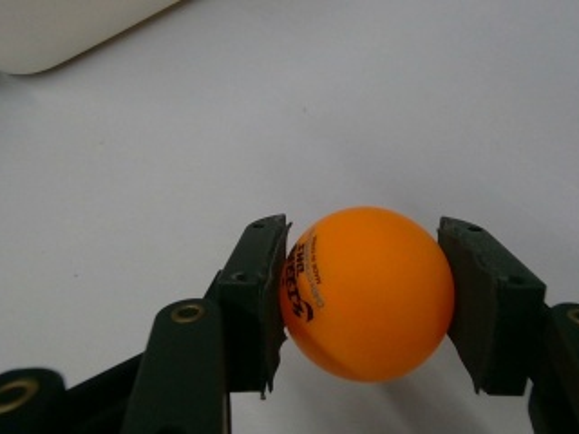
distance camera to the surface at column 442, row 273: 78mm
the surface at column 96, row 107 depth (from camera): 225mm
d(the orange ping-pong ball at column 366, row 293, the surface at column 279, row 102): 154mm
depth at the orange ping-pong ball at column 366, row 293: 69mm
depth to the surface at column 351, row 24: 228mm
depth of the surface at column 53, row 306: 166mm
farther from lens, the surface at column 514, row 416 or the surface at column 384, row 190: the surface at column 384, row 190
